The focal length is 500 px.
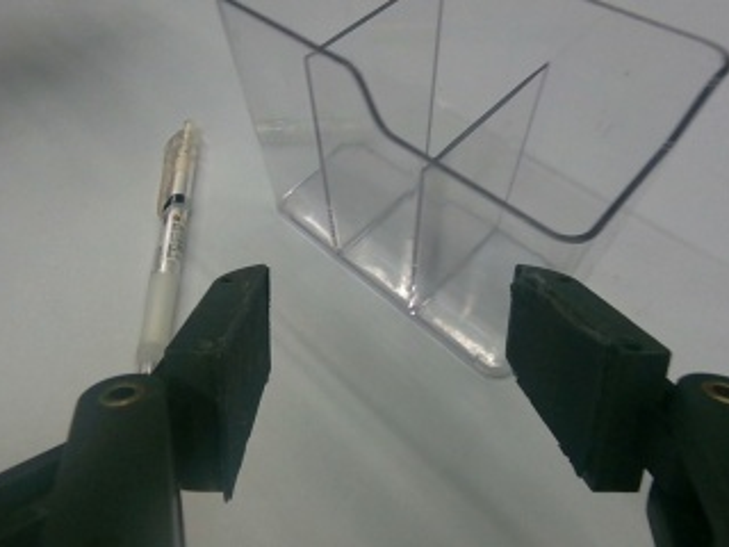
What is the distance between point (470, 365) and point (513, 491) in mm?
44

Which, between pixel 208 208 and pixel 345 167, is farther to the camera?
pixel 208 208

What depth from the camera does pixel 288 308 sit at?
201 millimetres

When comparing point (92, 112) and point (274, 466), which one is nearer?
point (274, 466)

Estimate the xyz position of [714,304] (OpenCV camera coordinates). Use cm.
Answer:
(13.5, 1.2, 19.5)

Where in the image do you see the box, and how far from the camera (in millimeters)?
[479, 149], 246 millimeters

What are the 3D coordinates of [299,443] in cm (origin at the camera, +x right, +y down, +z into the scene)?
(-2.3, 5.9, 17.2)

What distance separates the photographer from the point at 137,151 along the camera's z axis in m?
0.26

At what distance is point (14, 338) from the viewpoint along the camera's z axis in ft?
0.65

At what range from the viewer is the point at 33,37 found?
1.057ft

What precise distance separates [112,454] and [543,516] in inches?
5.70

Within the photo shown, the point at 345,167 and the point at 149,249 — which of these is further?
the point at 149,249

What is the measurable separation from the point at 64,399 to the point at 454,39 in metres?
0.28

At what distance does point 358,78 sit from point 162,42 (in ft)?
0.82

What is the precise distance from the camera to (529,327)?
0.302ft

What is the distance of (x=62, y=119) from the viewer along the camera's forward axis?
27.4 centimetres

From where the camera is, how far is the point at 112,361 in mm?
191

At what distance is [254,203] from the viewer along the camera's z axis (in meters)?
0.23

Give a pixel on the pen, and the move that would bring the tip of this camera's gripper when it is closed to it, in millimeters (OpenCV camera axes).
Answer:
[169,240], offset (-92, -21, 107)
